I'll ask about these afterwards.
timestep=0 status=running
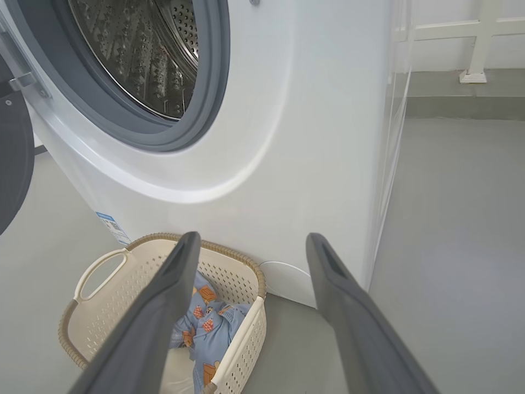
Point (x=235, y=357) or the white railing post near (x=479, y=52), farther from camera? white railing post near (x=479, y=52)
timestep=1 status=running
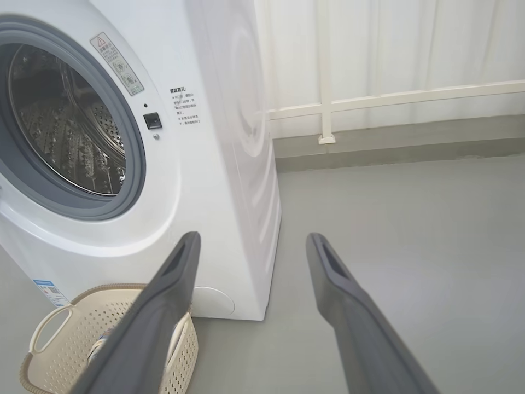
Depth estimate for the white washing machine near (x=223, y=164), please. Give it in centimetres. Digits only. 38.6
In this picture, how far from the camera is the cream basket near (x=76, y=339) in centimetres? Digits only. 52.2
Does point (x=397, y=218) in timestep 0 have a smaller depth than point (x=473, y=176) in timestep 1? yes
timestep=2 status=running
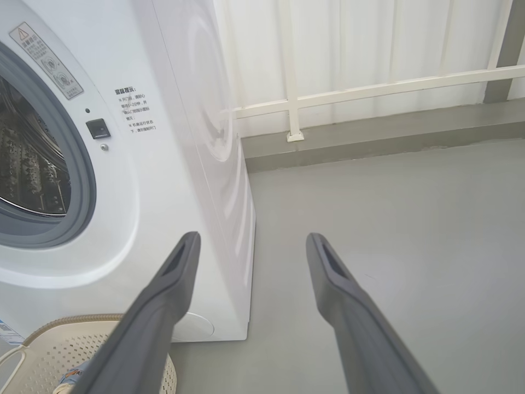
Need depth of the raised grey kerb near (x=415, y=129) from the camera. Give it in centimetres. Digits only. 113.5
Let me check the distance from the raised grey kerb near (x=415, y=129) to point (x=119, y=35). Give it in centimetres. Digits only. 116.5
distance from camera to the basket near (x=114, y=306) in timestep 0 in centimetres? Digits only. 44.9
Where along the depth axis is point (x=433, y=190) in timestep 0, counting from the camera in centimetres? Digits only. 65.8
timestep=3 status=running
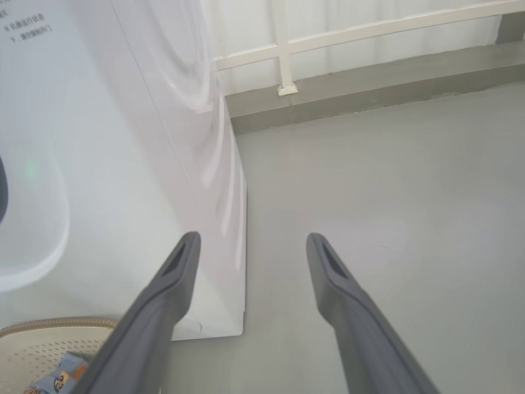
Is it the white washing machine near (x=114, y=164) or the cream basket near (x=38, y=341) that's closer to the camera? white washing machine
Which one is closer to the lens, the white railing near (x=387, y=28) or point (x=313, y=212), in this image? point (x=313, y=212)
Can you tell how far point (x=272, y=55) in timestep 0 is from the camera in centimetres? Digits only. 23.7
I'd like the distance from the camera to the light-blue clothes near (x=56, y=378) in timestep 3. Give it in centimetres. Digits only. 35.6
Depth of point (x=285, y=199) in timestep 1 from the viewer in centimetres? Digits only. 105.2
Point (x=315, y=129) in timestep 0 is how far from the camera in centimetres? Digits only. 24.4
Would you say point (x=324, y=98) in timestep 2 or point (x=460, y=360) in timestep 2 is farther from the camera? point (x=324, y=98) in timestep 2
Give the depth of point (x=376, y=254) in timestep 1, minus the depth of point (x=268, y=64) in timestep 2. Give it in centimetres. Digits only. -43.2
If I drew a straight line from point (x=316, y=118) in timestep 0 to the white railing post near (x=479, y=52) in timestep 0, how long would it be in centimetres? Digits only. 98.6
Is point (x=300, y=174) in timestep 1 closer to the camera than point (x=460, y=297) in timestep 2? no
